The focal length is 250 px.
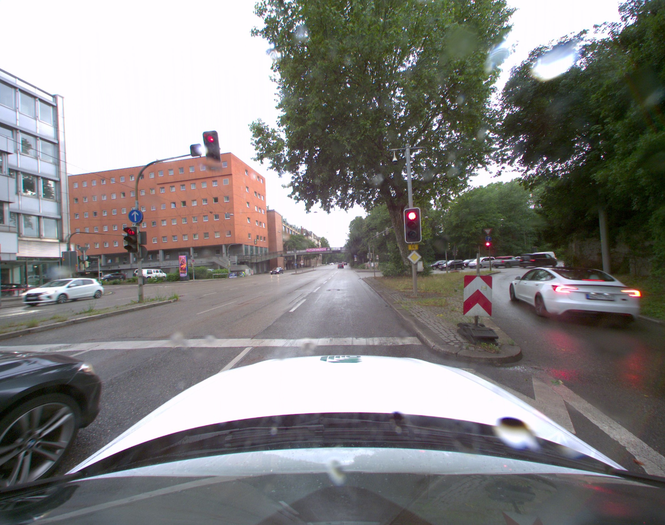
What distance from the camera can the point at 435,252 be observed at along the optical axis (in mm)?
63174

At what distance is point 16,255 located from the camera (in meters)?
17.7

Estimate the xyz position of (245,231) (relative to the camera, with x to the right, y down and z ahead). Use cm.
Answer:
(-2244, -718, 6097)

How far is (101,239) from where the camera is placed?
2449 inches

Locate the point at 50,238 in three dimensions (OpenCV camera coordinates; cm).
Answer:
(-2614, -200, 2273)

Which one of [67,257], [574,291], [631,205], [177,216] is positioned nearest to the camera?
[574,291]

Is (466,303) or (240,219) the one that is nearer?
(466,303)

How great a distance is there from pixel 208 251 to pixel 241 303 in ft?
189

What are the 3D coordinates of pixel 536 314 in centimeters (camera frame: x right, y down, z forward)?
(582, 154, 726)

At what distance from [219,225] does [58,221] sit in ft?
112

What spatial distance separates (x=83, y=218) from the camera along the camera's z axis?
6317 cm

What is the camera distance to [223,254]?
186 ft

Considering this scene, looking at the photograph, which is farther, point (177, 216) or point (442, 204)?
point (177, 216)

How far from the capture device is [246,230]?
61597 millimetres

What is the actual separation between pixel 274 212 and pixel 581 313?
259 feet

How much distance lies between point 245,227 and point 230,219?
192 inches

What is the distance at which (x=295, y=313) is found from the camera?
7.78 meters

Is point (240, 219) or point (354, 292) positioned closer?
point (354, 292)

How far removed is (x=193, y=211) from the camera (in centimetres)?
5801

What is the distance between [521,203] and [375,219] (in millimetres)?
38262

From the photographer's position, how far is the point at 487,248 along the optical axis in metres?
61.8

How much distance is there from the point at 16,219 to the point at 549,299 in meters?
35.9

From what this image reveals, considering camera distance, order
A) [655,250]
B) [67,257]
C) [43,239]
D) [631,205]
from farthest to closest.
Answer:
[43,239] → [67,257] → [655,250] → [631,205]
